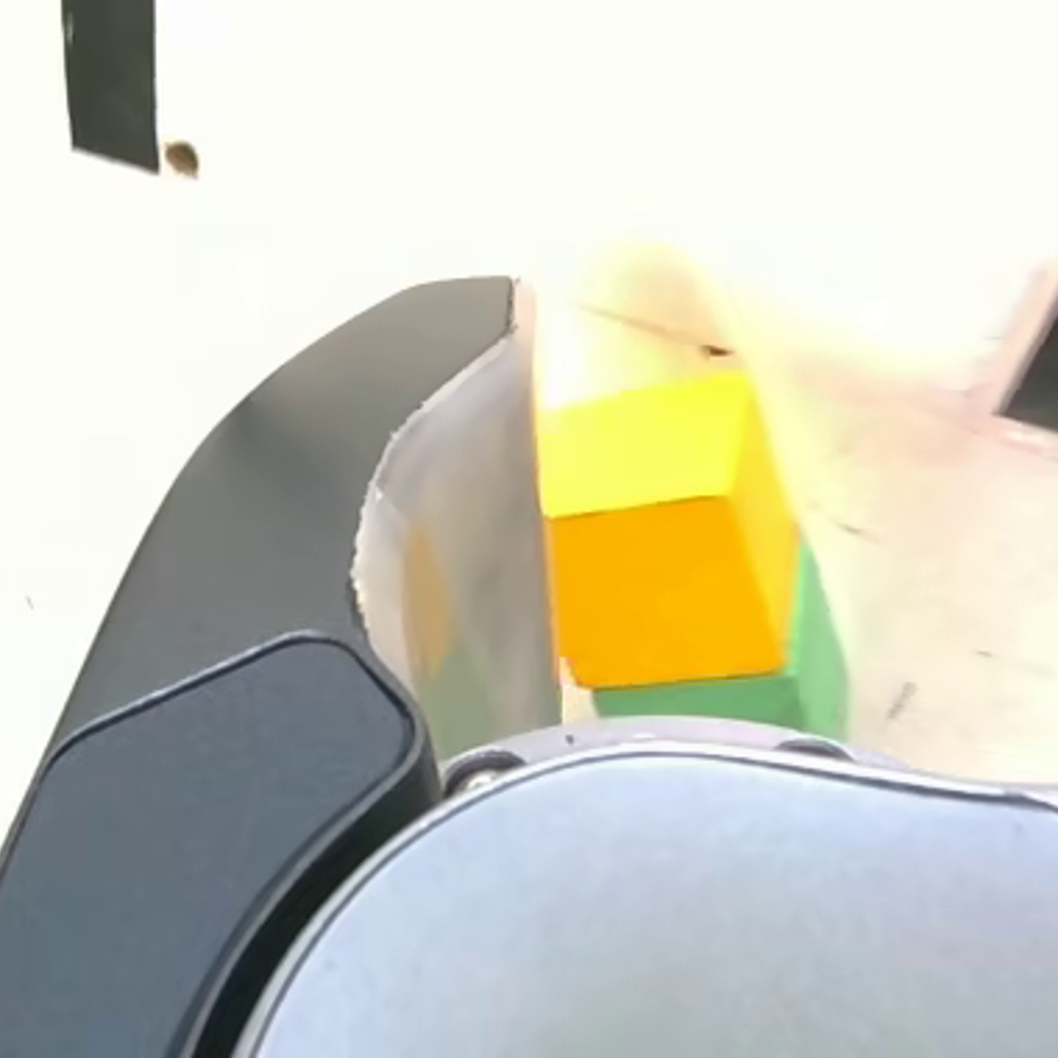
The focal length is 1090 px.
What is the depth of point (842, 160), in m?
0.184
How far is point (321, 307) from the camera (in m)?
0.227
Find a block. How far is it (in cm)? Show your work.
Position in the image: (658, 474)
Edge pixels: (656, 388), (685, 679)
Apparent size = √((685 - 656)² + (679 - 388)²) = 292 px
Physical size ≈ 5.4 cm
Distance from the camera = focal length × physical size / apparent size = 1090 × 5.4 / 292 = 20.2 cm
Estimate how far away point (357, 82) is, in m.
0.199
